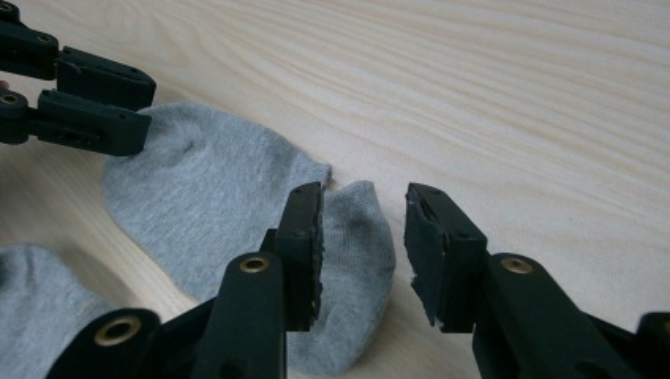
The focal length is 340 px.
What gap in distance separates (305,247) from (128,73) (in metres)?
0.157

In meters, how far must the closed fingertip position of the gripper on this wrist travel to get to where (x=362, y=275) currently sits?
0.022

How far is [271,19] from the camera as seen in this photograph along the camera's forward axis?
0.222 m

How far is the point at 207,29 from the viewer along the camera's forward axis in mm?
229

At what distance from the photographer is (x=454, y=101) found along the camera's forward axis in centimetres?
16.7

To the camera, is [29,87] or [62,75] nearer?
[62,75]

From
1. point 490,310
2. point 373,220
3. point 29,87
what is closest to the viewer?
point 490,310

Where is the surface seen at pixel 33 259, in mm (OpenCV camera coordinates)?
(-132, 31, 150)

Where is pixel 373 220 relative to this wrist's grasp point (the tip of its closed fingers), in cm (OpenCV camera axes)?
(0.5, 0.2, 0.4)

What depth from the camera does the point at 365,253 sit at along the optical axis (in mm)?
122

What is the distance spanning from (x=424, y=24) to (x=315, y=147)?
9.9cm

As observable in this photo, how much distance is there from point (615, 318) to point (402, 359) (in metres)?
0.073

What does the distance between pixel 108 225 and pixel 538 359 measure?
0.614ft

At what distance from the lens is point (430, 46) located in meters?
0.187

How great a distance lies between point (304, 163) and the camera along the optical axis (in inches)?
6.38

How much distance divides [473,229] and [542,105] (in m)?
0.119

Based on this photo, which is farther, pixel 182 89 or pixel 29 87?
pixel 29 87

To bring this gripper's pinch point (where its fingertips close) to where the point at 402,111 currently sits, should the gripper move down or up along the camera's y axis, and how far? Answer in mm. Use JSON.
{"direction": "up", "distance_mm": 47}

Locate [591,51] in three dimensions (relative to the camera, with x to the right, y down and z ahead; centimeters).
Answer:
(12.7, -6.8, 16.7)

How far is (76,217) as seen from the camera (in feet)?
0.576

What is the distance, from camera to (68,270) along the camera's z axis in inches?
5.57

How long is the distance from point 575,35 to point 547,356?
7.37 inches

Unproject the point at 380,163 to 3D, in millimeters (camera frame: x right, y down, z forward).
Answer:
(21, -12, 159)

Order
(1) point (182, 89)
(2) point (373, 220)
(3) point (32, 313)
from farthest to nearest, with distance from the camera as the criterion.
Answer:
(1) point (182, 89) > (3) point (32, 313) > (2) point (373, 220)

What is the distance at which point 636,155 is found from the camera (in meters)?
0.139

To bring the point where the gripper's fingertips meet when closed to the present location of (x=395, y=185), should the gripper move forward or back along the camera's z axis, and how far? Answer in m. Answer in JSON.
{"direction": "forward", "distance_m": 0.040}

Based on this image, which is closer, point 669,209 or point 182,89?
point 669,209
